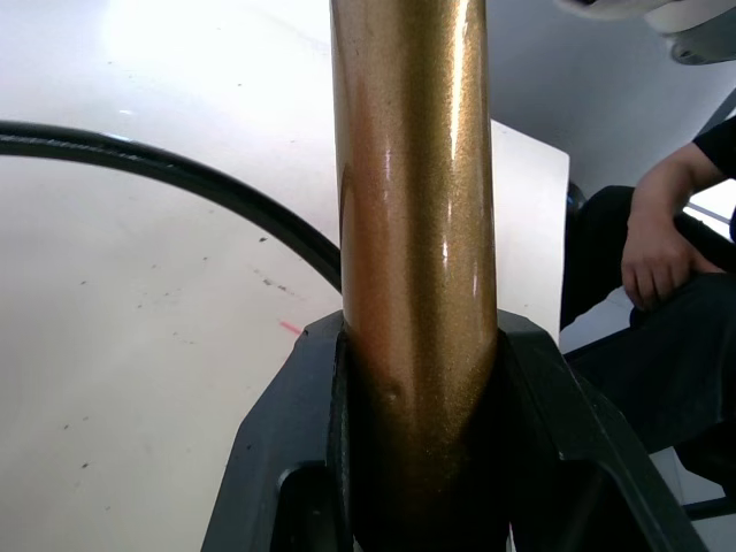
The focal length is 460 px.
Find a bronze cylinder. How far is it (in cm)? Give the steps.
Location: (409, 60)
Edge pixels: (343, 275), (493, 270)
Span in pixels = √((493 − 343)² + (275 − 270)²) = 150 px
Actual span ≈ 2.4 cm
Depth = focal length × actual span ÷ span in pixels = 460 × 2.4 ÷ 150 = 7.4 cm
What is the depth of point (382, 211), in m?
0.070
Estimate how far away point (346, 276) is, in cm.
7.6
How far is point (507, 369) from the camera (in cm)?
6.8
